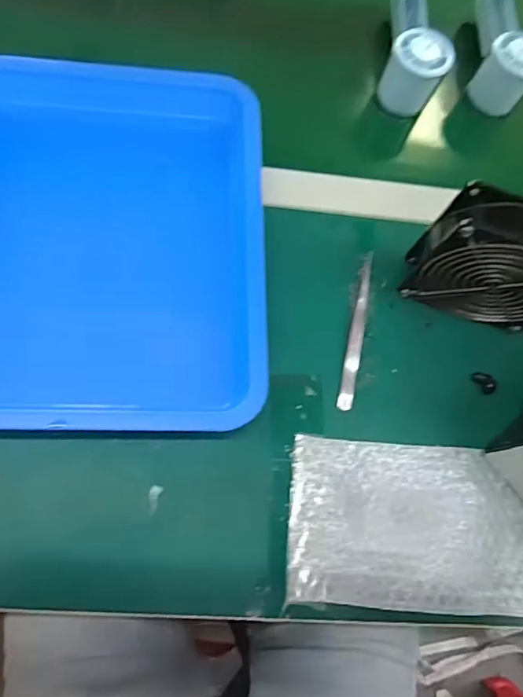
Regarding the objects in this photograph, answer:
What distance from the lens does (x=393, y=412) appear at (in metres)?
0.450

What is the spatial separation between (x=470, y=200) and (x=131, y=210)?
0.927 feet

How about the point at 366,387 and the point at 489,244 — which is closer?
the point at 489,244

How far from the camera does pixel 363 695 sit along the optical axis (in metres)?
0.525

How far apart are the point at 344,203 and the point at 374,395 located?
0.193 metres

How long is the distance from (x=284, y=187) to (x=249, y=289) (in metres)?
0.152

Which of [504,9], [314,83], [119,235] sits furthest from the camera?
[314,83]

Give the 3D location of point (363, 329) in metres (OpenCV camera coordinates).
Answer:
(0.088, -0.016, 0.459)

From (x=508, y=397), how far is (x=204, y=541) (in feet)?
0.936

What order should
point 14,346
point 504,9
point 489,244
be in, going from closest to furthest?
point 489,244
point 14,346
point 504,9

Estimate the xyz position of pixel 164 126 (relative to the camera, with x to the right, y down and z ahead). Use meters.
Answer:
(-0.088, -0.201, 0.474)

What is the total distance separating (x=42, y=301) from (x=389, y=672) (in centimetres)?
50.1

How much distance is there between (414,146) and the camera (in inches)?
31.82

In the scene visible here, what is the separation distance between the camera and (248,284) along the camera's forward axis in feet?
1.413

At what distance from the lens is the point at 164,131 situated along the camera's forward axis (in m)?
0.475

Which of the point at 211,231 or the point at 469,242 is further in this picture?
the point at 211,231

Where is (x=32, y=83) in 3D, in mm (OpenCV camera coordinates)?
(-192, -222, 437)

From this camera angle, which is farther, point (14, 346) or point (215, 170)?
point (215, 170)

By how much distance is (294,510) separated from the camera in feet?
1.338

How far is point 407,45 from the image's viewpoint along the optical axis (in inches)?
20.33

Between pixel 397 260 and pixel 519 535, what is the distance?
250mm

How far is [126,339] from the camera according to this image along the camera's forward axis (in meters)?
0.475

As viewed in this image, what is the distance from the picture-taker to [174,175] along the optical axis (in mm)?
480
